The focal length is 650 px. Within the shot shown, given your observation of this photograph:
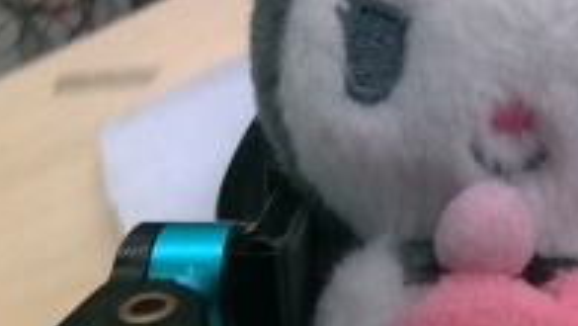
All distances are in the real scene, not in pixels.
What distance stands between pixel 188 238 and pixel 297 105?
0.087 feet

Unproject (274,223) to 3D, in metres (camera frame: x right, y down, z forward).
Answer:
(-0.002, 0.008, 0.084)

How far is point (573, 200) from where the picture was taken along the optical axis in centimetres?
6.8

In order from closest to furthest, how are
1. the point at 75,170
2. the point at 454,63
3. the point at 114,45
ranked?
the point at 454,63, the point at 75,170, the point at 114,45

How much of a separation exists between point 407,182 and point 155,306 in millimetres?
31

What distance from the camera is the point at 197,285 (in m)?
0.09

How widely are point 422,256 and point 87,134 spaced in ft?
1.16

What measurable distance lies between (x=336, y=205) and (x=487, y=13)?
3.0 cm

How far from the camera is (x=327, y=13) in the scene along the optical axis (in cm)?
7.3

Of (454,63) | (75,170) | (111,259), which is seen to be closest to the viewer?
(454,63)

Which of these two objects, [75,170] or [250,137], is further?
[75,170]

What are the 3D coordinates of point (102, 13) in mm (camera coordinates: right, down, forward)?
(-355, -293, 1352)

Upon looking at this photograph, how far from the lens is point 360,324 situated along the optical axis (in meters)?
0.07

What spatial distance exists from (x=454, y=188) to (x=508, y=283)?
0.01 meters

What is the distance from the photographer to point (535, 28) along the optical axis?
63 mm

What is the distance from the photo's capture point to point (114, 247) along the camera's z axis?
36.0 cm

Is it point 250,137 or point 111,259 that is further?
point 111,259

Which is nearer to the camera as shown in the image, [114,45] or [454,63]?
[454,63]

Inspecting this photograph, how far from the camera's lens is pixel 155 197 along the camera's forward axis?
1.137ft

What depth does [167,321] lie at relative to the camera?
7.1 cm

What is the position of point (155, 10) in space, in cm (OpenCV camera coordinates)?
(-8.2, -9.7, 43.1)

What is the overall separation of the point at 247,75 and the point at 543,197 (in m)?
0.30

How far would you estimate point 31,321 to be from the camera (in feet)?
1.17
